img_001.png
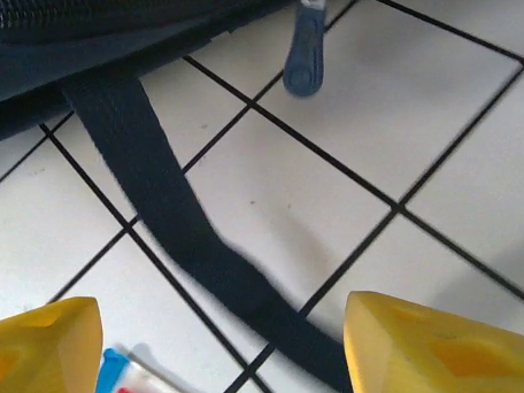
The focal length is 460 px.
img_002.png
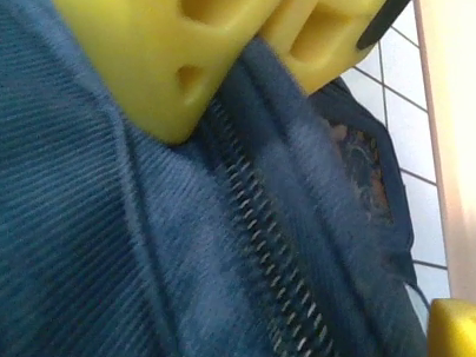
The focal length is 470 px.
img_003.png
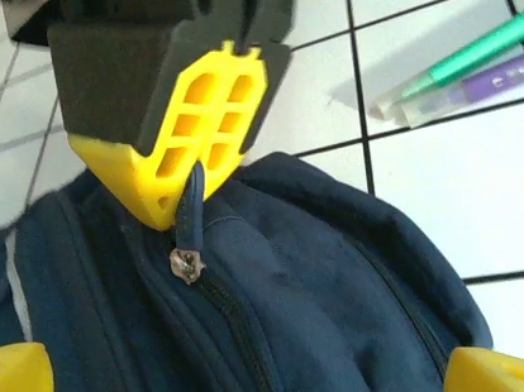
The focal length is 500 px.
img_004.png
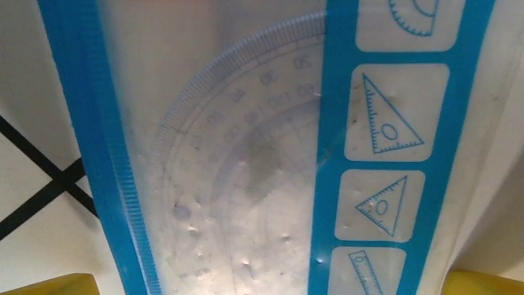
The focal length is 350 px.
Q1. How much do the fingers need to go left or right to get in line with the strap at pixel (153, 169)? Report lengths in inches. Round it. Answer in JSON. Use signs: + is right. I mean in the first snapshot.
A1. {"right_in": -1}

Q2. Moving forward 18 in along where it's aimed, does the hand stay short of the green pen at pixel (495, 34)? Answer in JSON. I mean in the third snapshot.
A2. {"result": false}

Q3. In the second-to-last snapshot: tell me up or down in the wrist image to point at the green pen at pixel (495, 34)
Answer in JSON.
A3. {"result": "up"}

